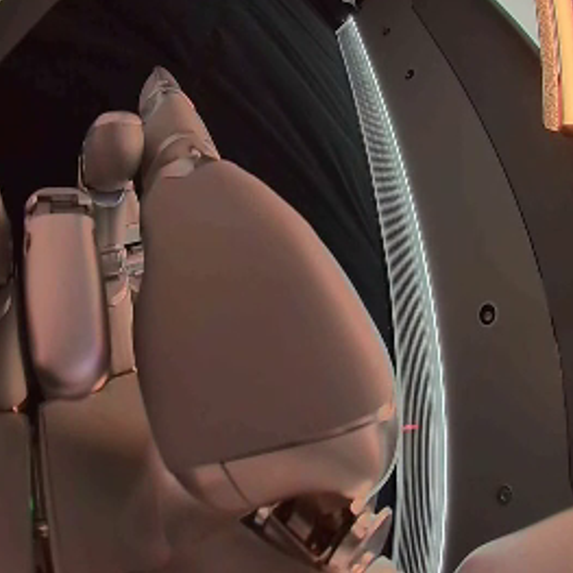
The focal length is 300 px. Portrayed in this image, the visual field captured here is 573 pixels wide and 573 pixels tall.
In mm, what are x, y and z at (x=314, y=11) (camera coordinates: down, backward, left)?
(-2017, -2322, -413)

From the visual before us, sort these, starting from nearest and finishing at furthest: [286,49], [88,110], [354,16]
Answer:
[88,110], [286,49], [354,16]

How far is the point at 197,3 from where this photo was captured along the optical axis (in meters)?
0.921

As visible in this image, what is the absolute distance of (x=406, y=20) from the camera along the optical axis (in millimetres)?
1982

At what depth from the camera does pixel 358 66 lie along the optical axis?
2250mm

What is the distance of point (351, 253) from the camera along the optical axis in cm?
134.6

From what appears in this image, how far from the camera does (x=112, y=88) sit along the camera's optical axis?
0.552m

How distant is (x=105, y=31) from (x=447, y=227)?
1.719m

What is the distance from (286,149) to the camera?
1.124 meters

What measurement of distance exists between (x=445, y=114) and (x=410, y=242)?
705mm

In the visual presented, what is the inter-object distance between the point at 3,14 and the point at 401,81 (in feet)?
7.730

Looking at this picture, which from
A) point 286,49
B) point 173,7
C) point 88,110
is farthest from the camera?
point 286,49

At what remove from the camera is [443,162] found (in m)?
1.622

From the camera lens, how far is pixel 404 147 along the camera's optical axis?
1.843 meters

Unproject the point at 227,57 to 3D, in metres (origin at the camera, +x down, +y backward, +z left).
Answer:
(-0.704, -0.975, 0.195)

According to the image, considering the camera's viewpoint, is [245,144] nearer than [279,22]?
Yes

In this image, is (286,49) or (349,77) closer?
(286,49)

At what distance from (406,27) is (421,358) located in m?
1.983

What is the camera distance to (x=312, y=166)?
49.50 inches

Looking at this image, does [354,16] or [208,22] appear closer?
[208,22]

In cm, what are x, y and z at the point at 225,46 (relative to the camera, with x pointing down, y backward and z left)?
(-76.0, -98.8, 20.6)

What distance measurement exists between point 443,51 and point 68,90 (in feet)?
7.336

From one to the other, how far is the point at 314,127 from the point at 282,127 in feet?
1.057
